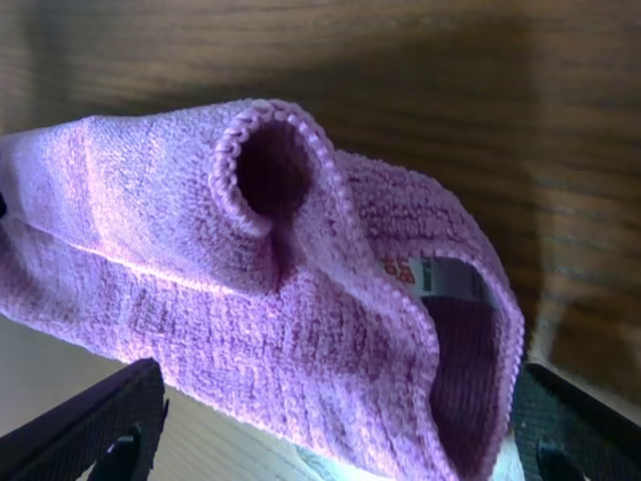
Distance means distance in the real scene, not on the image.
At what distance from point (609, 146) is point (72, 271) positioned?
22.4 centimetres

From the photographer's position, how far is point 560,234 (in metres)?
0.10

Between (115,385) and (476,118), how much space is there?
0.10 m

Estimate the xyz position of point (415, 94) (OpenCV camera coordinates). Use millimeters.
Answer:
(26, -40, 116)

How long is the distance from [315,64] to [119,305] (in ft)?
0.42

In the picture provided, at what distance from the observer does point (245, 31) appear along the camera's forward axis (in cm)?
15.0

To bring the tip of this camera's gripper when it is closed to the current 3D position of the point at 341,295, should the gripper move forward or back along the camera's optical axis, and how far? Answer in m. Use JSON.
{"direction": "forward", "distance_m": 0.019}

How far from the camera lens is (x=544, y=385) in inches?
3.19

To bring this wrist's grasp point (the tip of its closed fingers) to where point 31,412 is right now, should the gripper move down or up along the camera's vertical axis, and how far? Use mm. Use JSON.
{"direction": "down", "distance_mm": 78}

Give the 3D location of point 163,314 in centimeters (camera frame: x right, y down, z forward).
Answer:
(-6.1, 2.9, 17.0)

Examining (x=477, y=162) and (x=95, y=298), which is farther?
(x=95, y=298)

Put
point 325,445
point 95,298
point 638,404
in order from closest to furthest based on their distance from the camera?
point 638,404, point 325,445, point 95,298

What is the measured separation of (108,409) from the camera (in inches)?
2.91

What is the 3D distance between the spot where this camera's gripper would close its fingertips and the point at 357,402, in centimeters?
1.6

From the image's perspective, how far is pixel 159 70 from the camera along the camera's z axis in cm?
18.0

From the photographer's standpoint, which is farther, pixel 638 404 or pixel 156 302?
pixel 156 302

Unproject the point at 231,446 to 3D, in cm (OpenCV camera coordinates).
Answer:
(-3.5, 8.2, 17.3)

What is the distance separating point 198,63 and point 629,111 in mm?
142

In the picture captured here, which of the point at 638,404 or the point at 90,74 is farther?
the point at 90,74

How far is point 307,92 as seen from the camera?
13.7cm

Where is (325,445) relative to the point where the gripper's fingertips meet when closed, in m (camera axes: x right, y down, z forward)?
(-0.002, 0.021, 0.022)

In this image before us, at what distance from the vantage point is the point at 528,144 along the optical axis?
0.331 feet

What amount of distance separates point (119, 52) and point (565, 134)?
18.7 cm

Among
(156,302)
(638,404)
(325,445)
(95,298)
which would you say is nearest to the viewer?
(638,404)

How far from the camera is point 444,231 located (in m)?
0.09

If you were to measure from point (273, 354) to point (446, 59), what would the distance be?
9.5 centimetres

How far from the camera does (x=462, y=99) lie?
4.29 inches
